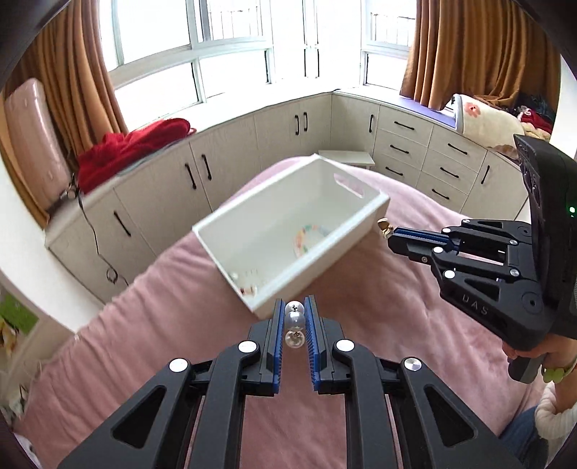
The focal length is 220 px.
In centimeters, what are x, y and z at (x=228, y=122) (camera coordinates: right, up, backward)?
(-27.3, 55.7, -83.6)

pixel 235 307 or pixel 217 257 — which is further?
pixel 217 257

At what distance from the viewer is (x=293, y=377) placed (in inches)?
11.08

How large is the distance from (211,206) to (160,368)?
2.787 ft

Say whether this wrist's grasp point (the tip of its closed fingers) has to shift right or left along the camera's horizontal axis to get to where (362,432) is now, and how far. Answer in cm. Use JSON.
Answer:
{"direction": "right", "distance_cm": 1.8}

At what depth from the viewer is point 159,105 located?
1.01 m

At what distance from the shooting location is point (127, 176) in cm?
61.0

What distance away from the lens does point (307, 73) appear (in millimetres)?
1698

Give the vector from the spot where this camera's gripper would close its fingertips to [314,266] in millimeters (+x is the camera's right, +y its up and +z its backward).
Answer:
(36, 9, -203)

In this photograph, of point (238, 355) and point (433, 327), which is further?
point (433, 327)

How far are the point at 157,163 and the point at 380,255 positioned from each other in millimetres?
809

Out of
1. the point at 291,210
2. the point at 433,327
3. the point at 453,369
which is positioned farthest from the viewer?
the point at 291,210

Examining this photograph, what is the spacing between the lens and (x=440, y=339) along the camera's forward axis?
0.918ft

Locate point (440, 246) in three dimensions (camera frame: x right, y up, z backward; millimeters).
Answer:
(110, 1, -136)

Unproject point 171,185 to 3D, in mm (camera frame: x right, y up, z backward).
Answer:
(-487, 260, -787)

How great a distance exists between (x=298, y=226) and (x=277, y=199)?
0.236 ft

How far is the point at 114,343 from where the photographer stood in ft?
0.99

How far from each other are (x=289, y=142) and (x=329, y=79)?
1.13 meters

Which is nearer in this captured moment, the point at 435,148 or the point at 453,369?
the point at 453,369

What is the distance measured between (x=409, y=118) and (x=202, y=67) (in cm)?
138.5

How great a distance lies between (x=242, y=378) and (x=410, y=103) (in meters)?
1.69

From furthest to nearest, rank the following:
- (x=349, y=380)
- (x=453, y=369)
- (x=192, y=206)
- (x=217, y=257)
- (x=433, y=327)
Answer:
(x=192, y=206), (x=217, y=257), (x=433, y=327), (x=453, y=369), (x=349, y=380)

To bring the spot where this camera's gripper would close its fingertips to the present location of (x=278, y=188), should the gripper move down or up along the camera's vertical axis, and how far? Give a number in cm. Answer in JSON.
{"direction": "up", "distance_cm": 14.8}

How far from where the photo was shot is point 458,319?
0.951ft

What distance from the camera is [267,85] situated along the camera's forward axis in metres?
1.44

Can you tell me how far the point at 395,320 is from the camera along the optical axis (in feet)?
1.04

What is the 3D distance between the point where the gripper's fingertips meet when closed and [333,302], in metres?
0.24
